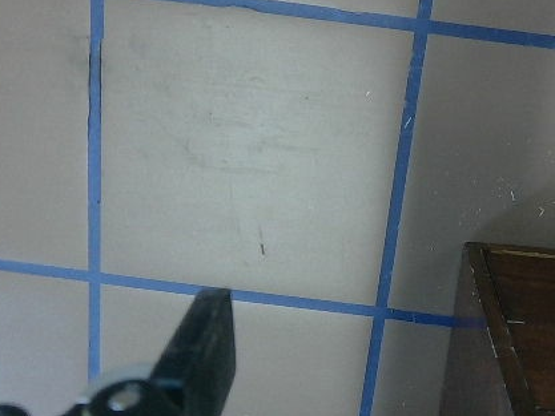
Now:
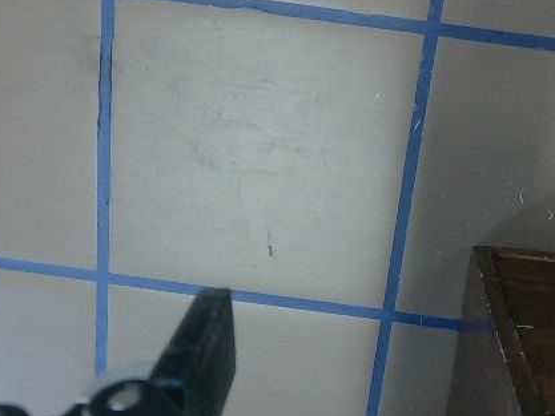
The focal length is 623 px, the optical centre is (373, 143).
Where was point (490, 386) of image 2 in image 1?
[482, 381]
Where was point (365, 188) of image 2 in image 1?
[356, 185]
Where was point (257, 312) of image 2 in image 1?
[250, 311]
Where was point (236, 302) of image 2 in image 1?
[234, 301]
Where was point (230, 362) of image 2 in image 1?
on the gripper
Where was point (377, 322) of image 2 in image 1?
[370, 319]
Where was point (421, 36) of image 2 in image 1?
[411, 33]
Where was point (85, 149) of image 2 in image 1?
[76, 149]
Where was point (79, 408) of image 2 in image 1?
on the gripper
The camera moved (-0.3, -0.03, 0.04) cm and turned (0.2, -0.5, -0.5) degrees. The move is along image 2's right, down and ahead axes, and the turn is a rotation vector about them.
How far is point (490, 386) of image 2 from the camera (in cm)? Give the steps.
Same point in image 1: (482, 381)
Lens distortion: small
Corrected for the turn = (482, 381) rotated by (-0.2, 0.5, 0.5) degrees = (486, 385)
Disparity in x = 486 - 490 = -4 px, too small to triangulate
Depth ≈ 37.5 cm
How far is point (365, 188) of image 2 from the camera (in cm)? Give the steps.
Same point in image 1: (356, 185)
Lens distortion: small
Corrected for the turn = (356, 185) rotated by (-0.2, 0.5, 0.5) degrees = (361, 187)
Disparity in x = 361 - 365 = -4 px, too small to triangulate
Depth ≈ 48.7 cm
